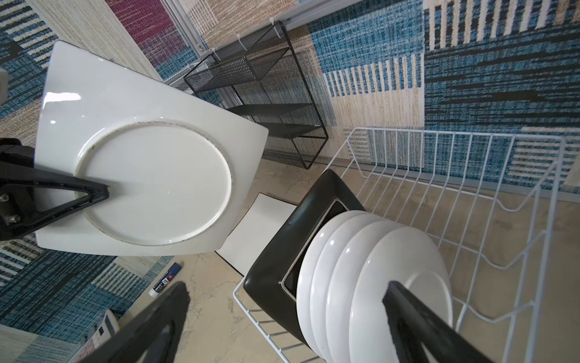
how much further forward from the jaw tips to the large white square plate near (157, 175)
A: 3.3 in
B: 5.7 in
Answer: B
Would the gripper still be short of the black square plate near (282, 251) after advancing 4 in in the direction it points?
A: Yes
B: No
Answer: A
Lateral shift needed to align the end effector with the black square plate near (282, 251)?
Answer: left: 0.1 in
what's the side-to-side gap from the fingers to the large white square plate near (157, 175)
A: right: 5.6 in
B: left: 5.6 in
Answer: B
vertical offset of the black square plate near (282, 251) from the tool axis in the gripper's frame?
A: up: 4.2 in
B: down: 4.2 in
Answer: B
